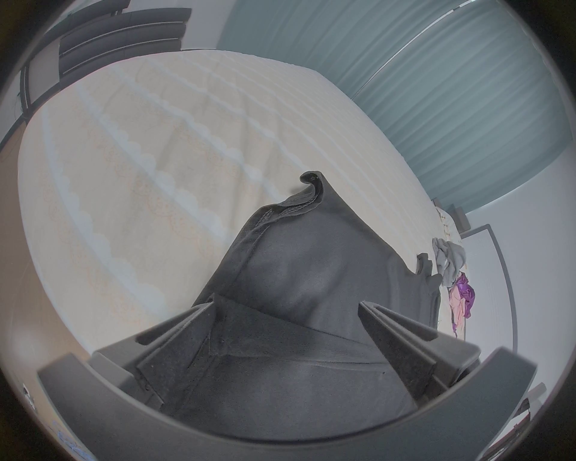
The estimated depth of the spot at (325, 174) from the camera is 24 cm.
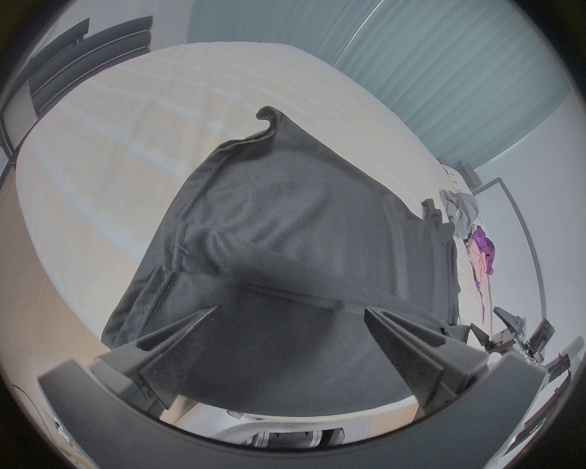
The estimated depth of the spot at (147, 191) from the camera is 10 cm.
